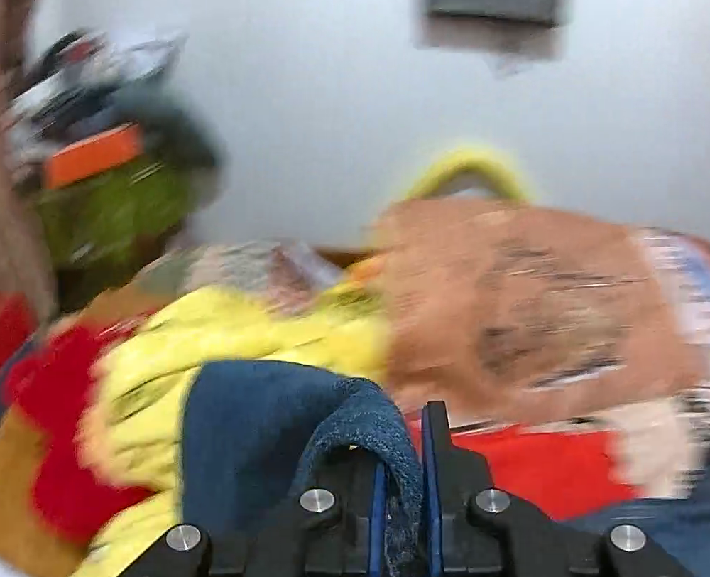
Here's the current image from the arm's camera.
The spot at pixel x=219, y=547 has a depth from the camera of 68 mm.
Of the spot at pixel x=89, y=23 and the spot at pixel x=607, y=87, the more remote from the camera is the spot at pixel x=89, y=23.
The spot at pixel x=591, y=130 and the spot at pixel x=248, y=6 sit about 1147 mm from each other.
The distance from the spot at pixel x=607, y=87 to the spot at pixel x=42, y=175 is 1701 mm.
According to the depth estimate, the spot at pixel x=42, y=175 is 1018 mm from the camera.
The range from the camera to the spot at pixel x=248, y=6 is 1155 mm.
